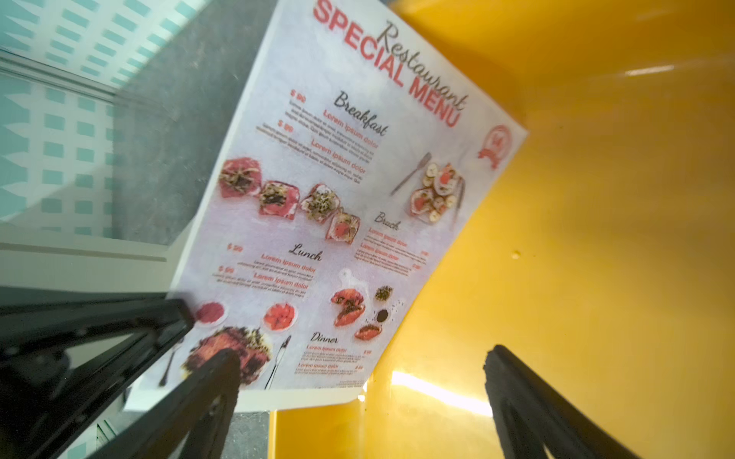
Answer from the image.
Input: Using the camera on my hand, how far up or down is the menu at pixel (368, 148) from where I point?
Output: Up by 60 mm.
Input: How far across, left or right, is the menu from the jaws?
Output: Right by 3 mm.
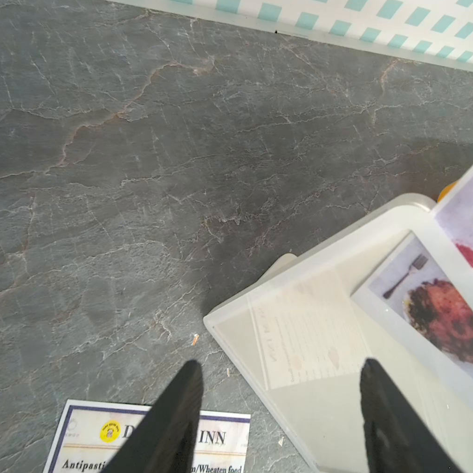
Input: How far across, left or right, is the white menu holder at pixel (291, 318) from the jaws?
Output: Right by 9 mm.
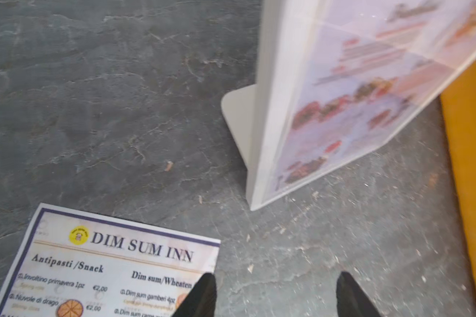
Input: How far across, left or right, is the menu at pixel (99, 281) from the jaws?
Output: Left by 133 mm.
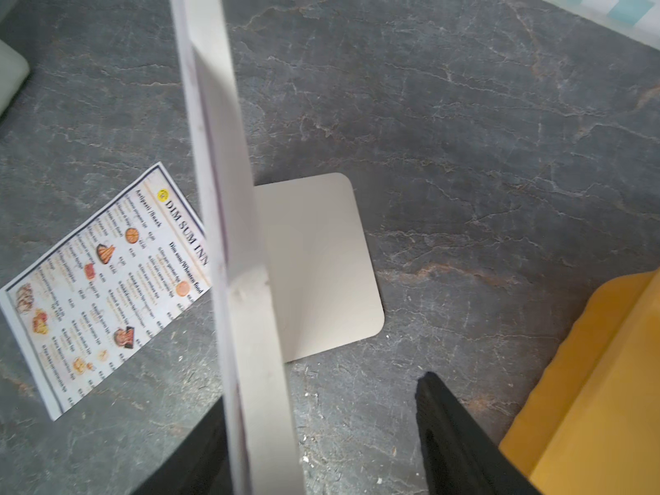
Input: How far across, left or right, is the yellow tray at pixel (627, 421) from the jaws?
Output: Right by 239 mm.
